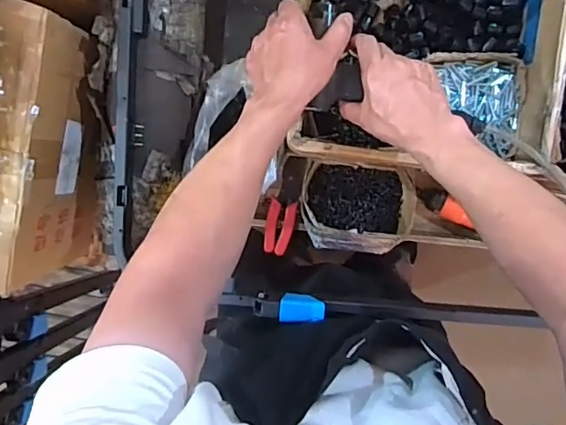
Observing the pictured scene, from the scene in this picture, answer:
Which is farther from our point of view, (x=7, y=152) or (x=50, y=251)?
(x=50, y=251)

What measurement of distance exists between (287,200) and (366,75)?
319mm

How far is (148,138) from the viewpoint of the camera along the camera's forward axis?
659 mm

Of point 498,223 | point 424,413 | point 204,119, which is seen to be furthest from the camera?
point 204,119

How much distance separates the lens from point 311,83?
560 mm

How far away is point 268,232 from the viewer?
0.844 metres

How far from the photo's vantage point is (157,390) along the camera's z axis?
0.363 metres

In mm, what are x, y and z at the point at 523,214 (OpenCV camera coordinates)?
(224, 2, 480)

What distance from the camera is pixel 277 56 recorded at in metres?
0.560

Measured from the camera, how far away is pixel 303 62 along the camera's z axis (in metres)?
0.551

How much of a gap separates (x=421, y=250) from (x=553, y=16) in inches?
33.57

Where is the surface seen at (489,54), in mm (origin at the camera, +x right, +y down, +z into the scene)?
(298, -228, 743)

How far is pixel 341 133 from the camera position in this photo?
2.524 feet

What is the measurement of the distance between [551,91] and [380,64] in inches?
9.90

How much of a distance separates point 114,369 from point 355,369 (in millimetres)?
193

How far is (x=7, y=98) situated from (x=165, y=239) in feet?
0.909

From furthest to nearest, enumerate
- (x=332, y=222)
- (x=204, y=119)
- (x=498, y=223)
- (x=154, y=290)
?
1. (x=332, y=222)
2. (x=204, y=119)
3. (x=498, y=223)
4. (x=154, y=290)

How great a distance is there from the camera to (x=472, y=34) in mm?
781

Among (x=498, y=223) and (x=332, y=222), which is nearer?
(x=498, y=223)

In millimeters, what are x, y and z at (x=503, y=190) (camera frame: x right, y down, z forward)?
(215, -22, 502)

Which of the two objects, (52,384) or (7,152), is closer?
(52,384)

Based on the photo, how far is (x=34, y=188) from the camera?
61.1cm

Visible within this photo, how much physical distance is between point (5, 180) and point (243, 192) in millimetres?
293
